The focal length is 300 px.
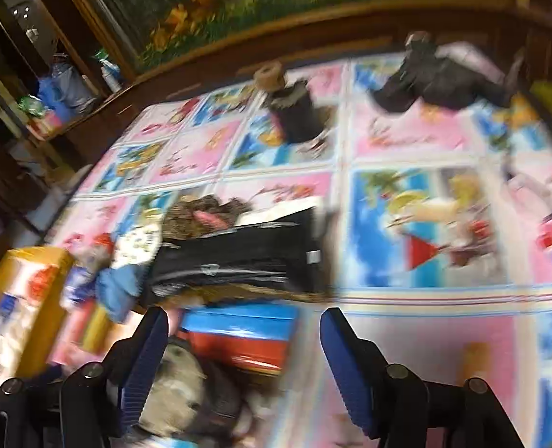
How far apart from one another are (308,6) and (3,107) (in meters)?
2.239

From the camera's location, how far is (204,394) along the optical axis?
13.4 cm

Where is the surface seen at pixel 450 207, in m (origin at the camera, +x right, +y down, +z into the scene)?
(0.149, -0.015, 0.219)

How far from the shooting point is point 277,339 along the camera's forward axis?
184mm

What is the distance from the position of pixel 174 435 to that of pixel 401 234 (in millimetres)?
211

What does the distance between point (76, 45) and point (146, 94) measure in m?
0.552

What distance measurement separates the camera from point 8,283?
354 millimetres

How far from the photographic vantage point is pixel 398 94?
30.8cm

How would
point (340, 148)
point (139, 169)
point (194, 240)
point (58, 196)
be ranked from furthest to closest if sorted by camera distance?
point (58, 196) → point (139, 169) → point (340, 148) → point (194, 240)

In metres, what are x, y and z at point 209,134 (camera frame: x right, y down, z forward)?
(-0.102, -0.142, 0.445)

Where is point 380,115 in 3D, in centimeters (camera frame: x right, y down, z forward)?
(13.1, -13.4, 33.3)

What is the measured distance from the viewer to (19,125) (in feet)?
5.033

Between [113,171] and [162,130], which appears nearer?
[113,171]

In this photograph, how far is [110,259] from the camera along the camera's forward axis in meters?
0.277

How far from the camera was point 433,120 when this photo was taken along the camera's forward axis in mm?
296

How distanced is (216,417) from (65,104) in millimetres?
1892

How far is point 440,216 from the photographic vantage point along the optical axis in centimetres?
21.8

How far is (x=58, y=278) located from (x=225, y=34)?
121.0 centimetres

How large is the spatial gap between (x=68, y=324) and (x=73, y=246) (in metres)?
0.156

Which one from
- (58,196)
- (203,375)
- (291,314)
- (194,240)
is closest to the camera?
(203,375)

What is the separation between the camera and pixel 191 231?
0.247m

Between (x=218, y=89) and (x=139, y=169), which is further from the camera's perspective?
(x=218, y=89)

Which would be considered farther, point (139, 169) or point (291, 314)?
point (139, 169)
